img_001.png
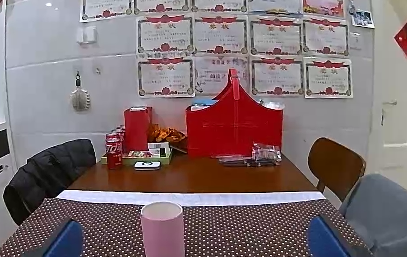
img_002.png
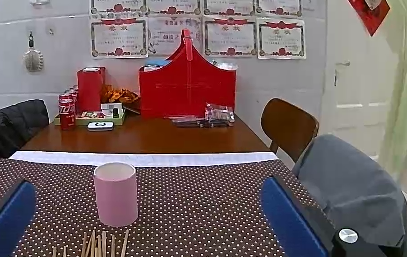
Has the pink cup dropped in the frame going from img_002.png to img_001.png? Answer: yes
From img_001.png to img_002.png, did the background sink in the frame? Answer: no
